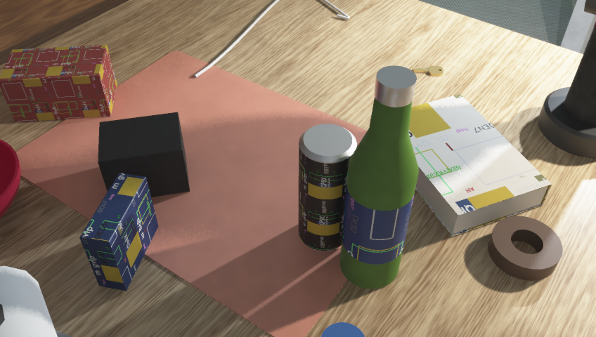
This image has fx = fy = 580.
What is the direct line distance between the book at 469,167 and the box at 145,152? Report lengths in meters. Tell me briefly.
Just about 0.356 m.
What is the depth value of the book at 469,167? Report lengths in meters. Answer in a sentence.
I'd estimate 0.648 m.
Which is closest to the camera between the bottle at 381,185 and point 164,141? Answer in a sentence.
I'd say the bottle at 381,185.
